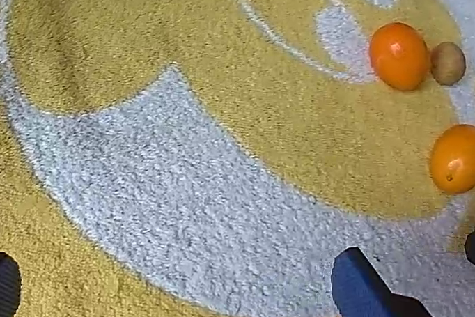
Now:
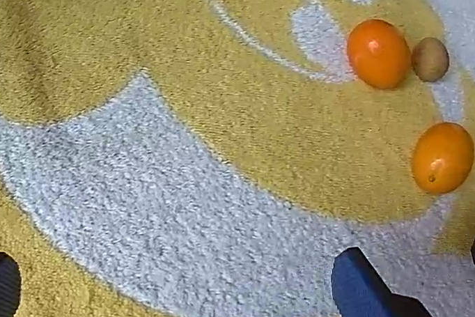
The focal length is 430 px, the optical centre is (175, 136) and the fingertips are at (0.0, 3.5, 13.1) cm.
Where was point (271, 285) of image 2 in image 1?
[295, 278]
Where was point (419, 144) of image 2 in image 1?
[437, 145]
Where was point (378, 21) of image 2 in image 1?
[399, 25]
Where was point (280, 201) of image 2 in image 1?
[305, 196]
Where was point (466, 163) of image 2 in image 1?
out of view
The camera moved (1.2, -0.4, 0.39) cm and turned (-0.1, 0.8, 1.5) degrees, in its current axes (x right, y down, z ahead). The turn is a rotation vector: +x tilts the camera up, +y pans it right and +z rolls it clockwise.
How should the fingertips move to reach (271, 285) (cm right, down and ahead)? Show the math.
Same point in image 1: (295, 278)
Lens distortion: too large to triangulate
Depth ≈ 19.3 cm
Right of the camera ≈ 4.6 cm
Down from the camera ≈ 7.1 cm
Offset = (right, down, depth) - fingertips = (4.6, 7.1, 19.3) - (0.0, 3.5, 13.1) = (4.6, 3.6, 6.2) cm
Would the fingertips close on that exact spot? no
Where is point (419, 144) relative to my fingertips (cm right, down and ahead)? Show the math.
Same point in image 1: (437, 145)
Lens distortion: too large to triangulate
Depth ≈ 21.5 cm
Right of the camera ≈ 13.8 cm
Down from the camera ≈ 0.4 cm
Offset = (right, down, depth) - fingertips = (13.8, 0.4, 21.5) - (0.0, 3.5, 13.1) = (13.8, -3.1, 8.4) cm
Would the fingertips close on that exact spot? no
